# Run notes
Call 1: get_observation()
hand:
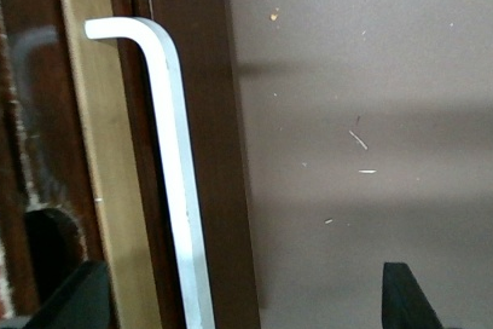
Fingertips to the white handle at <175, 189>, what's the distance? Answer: 0.043 metres
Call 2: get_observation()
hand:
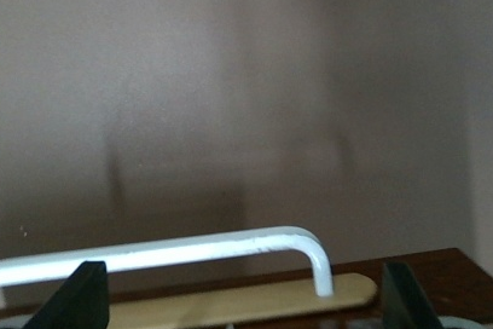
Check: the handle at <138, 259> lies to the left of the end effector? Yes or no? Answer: yes
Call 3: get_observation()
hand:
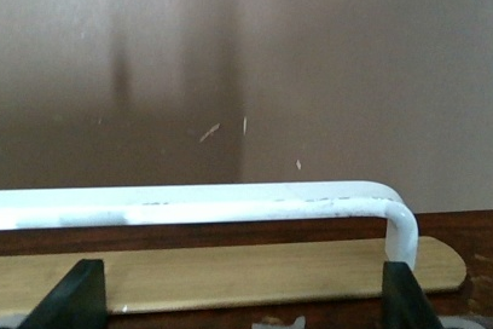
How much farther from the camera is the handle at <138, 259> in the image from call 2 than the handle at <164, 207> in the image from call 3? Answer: 0.072 metres
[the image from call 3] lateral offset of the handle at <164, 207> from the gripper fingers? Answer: left by 0.025 metres
